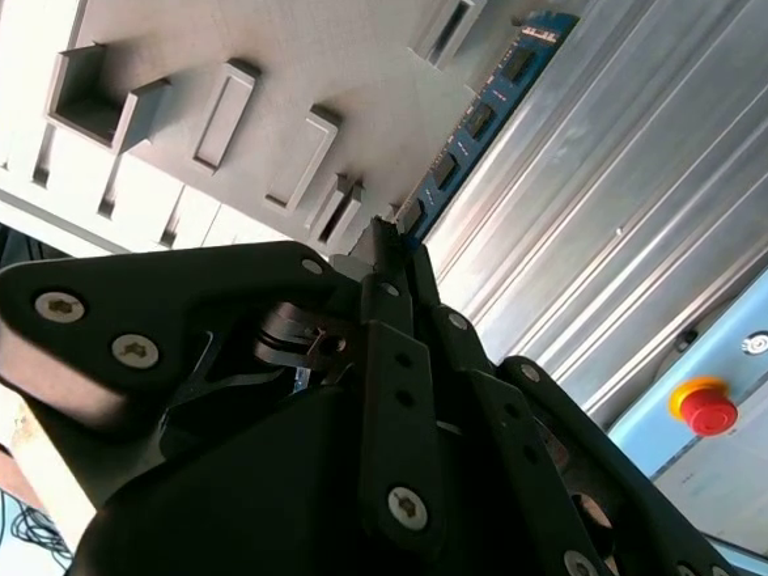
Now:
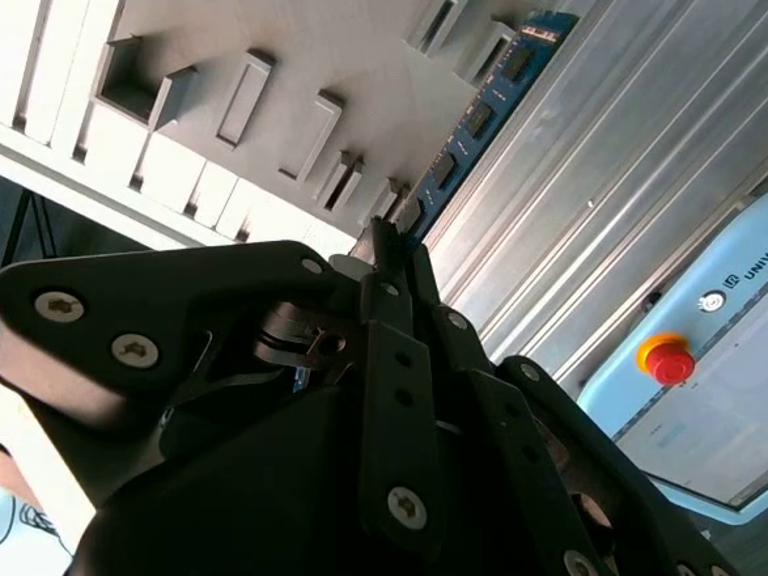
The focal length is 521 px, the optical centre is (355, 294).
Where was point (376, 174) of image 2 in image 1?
[377, 201]
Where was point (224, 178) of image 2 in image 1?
[205, 204]
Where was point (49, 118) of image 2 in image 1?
[4, 136]
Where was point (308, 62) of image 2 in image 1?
[298, 73]
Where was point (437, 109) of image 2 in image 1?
[448, 127]
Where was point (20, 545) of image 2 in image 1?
[10, 560]
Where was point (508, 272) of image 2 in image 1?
[525, 307]
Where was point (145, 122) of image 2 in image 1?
[108, 144]
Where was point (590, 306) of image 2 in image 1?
[616, 344]
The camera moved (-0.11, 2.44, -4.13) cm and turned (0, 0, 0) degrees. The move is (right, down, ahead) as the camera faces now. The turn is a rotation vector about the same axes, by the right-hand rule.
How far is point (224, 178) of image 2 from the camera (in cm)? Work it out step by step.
In image 1: (205, 204)
Lens distortion: small
Corrected for the turn = (205, 204) rotated by (0, 0, 0) degrees = (205, 204)
Shift in y = 204 − 178 = 26 px
Pixels from centre = 204 − 294 = -90 px
Depth = (focal length × move down − pixels from centre × move ahead) ÷ shift = (521 × 2.44 − (-90) × (-4.13)) ÷ 26 = (1271.24 − 371.7) ÷ 26 = 899.54 ÷ 26 = 34.6 cm
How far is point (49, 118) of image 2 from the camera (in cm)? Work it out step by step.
In image 1: (4, 136)
Lens distortion: small
Corrected for the turn = (4, 136) rotated by (0, 0, 0) degrees = (4, 136)
Shift in x = 4 − 49 = -45 px
Pixels from centre = 4 − 355 = -351 px
Depth = (focal length × move right − pixels from centre × move ahead) ÷ shift = (521 × (-0.11) − (-351) × (-4.13)) ÷ (-45) = (-57.31 − 1449.63) ÷ (-45) = -1506.94 ÷ (-45) = 33.5 cm
